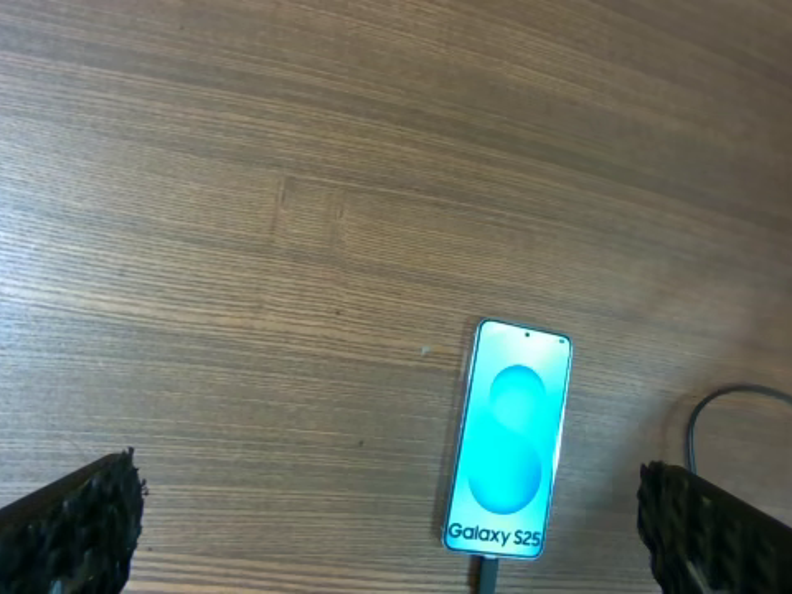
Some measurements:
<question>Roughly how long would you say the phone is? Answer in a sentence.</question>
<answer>Physically, the phone is about 14.5 cm in length.</answer>
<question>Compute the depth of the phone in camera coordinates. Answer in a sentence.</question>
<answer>The camera sees the phone at a depth of 35.1 cm.</answer>
